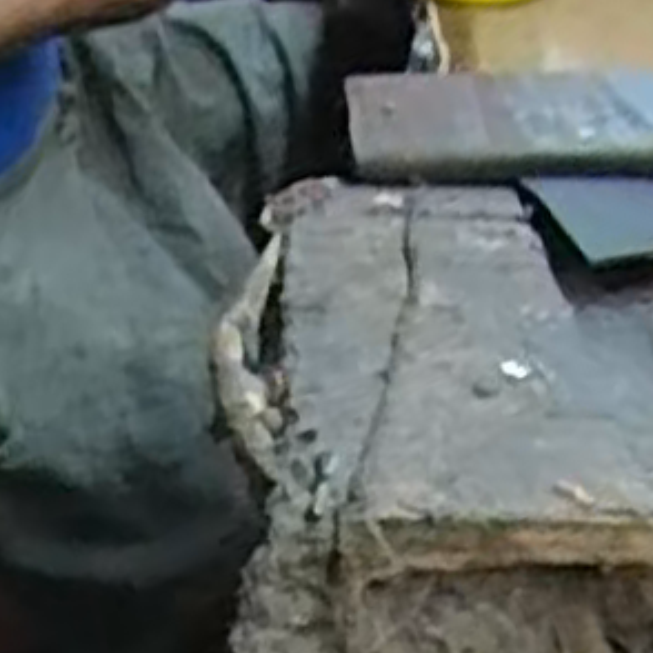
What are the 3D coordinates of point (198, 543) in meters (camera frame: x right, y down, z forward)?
(-0.082, 0.139, 0.969)

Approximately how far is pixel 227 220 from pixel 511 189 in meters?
0.45

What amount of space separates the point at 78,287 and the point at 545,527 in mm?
559

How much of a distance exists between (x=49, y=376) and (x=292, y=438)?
0.47 metres

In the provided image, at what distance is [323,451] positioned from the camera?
48.9cm

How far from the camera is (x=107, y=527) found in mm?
968

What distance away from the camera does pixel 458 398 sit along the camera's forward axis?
522 mm

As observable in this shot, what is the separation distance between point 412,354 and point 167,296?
0.49 meters

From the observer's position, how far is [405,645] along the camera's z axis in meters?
0.49

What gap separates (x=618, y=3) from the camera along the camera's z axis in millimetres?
857

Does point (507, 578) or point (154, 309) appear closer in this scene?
point (507, 578)

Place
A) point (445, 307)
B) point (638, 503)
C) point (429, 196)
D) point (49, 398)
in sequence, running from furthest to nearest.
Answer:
point (49, 398) > point (429, 196) > point (445, 307) > point (638, 503)

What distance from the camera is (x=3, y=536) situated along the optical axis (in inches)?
38.78

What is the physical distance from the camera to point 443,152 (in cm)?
67.3

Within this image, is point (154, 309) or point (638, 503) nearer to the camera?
point (638, 503)

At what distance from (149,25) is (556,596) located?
0.70 m

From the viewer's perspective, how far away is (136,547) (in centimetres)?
97.1

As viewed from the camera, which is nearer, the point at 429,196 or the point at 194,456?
the point at 429,196

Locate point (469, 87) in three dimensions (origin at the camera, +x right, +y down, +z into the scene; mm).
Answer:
(69, -115, 705)

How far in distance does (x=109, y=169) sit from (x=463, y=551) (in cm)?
65.9

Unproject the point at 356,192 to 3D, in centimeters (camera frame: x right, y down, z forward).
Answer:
(1.3, -6.0, 65.6)

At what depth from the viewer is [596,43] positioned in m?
0.85

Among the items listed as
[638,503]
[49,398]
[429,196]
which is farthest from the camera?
[49,398]
